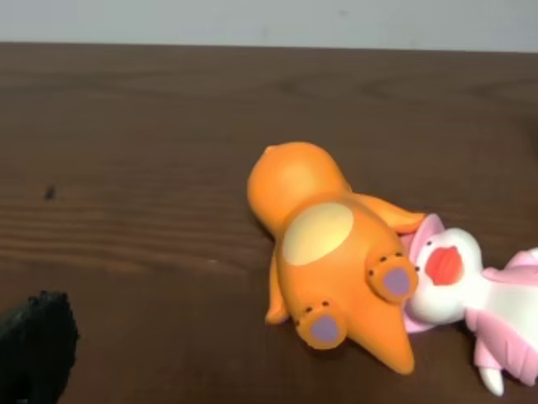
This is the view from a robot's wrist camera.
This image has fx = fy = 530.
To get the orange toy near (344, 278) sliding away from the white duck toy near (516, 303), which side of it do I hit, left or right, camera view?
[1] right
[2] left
1
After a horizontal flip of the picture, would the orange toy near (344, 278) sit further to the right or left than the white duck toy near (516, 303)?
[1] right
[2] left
1
